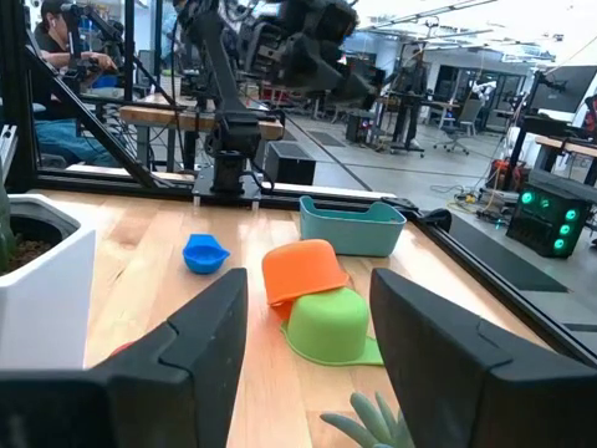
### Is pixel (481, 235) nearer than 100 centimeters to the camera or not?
No

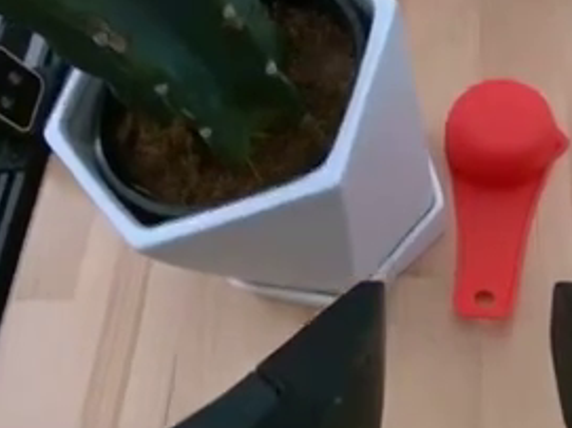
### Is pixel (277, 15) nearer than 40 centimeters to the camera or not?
Yes

